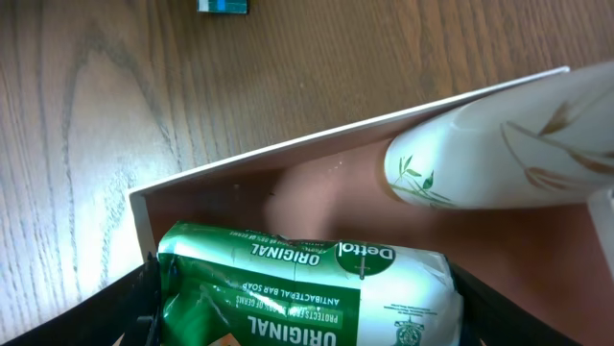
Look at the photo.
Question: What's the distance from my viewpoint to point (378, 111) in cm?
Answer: 21.9 cm

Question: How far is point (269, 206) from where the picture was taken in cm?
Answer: 21.2 cm

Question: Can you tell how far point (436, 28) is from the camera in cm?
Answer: 22.4 cm

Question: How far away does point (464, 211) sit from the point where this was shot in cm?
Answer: 21.7 cm

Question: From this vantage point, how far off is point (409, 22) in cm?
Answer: 22.3 cm

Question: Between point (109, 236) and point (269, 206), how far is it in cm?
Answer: 10.9 cm

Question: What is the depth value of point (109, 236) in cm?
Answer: 20.8 cm

